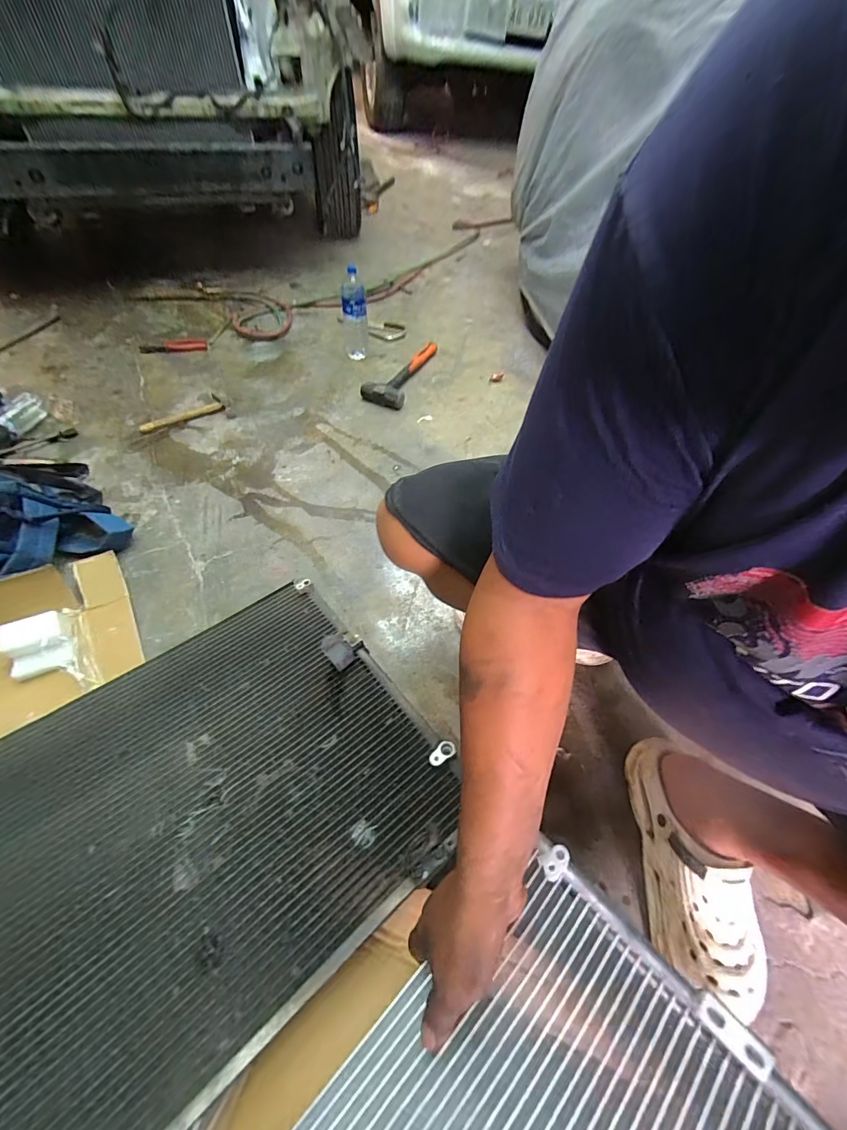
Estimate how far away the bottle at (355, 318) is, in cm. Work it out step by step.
Edges: (352, 264), (356, 361)
Actual span ≈ 31.3 cm
Span in the image = sqrt((356 - 352)^2 + (361 - 264)^2) = 97 px
Focal length ≈ 400 px
Distance = focal length * actual span / span in the image = 400 * 31.3 / 97 = 129.1 cm
